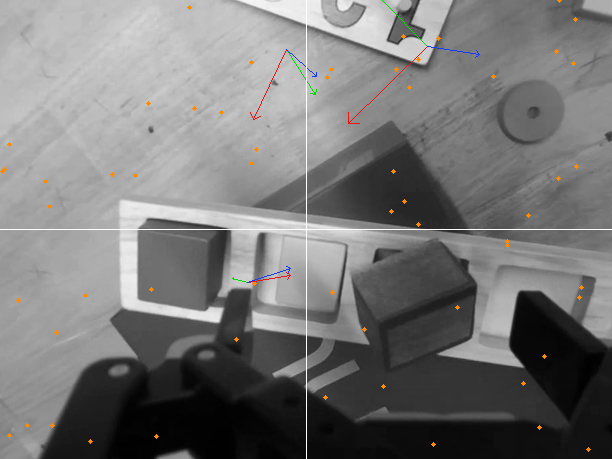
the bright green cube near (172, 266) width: 3.7 centimeters
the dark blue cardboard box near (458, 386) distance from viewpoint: 23.5 centimeters
